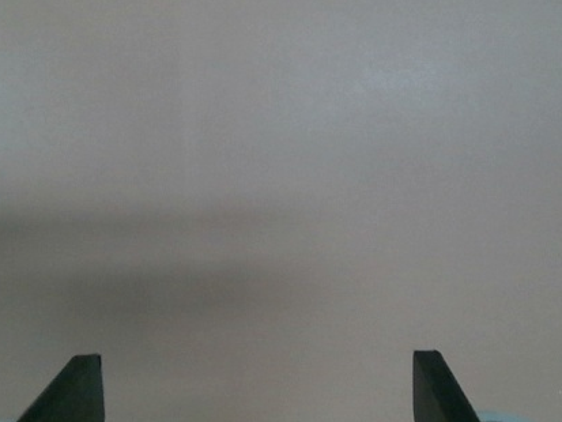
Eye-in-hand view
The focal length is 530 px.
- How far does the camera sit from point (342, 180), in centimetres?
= 60.2
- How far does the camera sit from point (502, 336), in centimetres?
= 62.4
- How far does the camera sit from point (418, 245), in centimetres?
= 61.1
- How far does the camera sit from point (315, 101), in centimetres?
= 58.9
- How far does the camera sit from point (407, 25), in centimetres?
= 57.1
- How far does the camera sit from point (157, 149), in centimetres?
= 60.5
